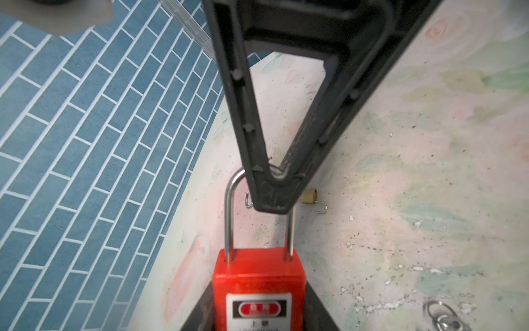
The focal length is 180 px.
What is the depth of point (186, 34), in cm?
65.4
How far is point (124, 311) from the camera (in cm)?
52.7
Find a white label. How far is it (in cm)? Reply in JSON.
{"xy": [254, 312], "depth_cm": 7.1}
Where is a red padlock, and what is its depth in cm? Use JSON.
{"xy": [259, 277], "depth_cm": 7.6}
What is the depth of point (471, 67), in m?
0.211
